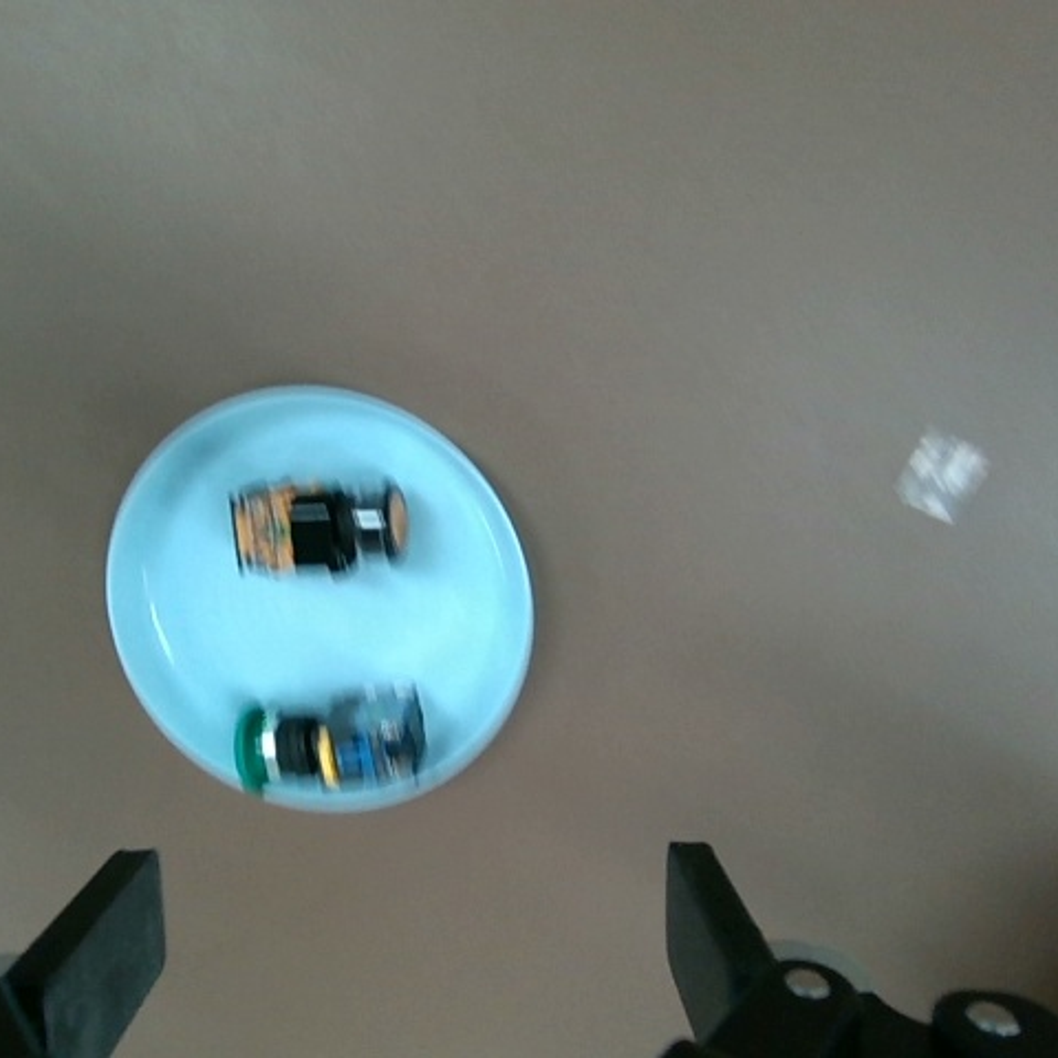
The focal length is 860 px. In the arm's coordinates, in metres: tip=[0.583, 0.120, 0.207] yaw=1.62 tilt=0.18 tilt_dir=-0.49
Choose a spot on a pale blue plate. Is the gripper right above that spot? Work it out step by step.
Pale blue plate: at (214, 638)
Going straight down, the gripper lands at: (494, 567)
Error right in the picture ~ -0.127 m
Error up in the picture ~ -0.034 m
Picture right, in the arm's axes = (cos(yaw), sin(yaw)) = (cos(1.62), sin(1.62)) = (-0.049, 0.999)
Picture up, in the arm's axes = (-sin(yaw), cos(yaw)) = (-0.999, -0.049)
Move = error right * picture right + error up * picture up = -0.127 * (-0.049, 0.999) + (-0.034) * (-0.999, -0.049) = (0.040, -0.125) m
Target = tip + move = (0.583, 0.120) + (0.040, -0.125) = (0.623, -0.005) m
Distance to move = sqrt(0.040**2 + (-0.125)**2) = 0.131 m
Lined up (within 0.02 m)? 0.131 >= 0.02, so no
